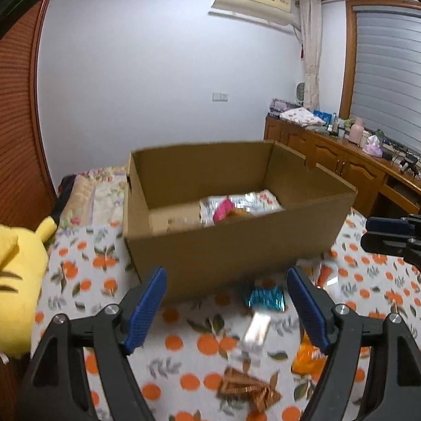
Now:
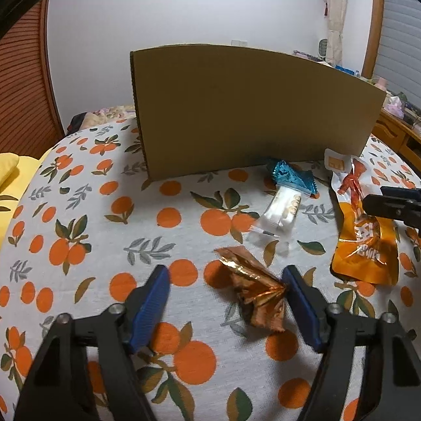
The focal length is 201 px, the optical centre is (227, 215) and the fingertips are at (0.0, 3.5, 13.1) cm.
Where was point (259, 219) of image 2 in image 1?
[239, 341]
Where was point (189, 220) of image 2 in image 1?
[189, 344]
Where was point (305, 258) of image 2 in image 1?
[272, 365]
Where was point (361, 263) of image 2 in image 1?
[316, 362]
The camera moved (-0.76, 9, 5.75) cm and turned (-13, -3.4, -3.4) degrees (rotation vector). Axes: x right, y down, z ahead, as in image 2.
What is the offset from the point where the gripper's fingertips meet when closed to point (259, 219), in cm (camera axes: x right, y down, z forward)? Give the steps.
Same point in image 1: (239, 341)
Lens distortion: too large to triangulate
Depth ≈ 15.1 cm
Right of the camera = (x − centre x) × depth ÷ focal length = (259 − 227) × 15.1 ÷ 201 = 2.4 cm
Down from the camera = (y − centre y) × depth ÷ focal length = (219 − 215) × 15.1 ÷ 201 = 0.3 cm
Offset = (right, down, depth) − fingertips = (2.4, 0.3, 15.1) − (0.0, 3.5, 13.1) = (2.4, -3.2, 2.0) cm
Between the fingers? no
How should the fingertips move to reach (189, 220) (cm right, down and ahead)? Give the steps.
Same point in image 1: (189, 344)
Lens distortion: too large to triangulate
Depth ≈ 15.6 cm
Right of the camera = (x − centre x) × depth ÷ focal length = (189 − 227) × 15.6 ÷ 201 = -2.9 cm
Down from the camera = (y − centre y) × depth ÷ focal length = (220 − 215) × 15.6 ÷ 201 = 0.4 cm
Offset = (right, down, depth) − fingertips = (-2.9, 0.4, 15.6) − (0.0, 3.5, 13.1) = (-2.9, -3.1, 2.5) cm
Between the fingers? no
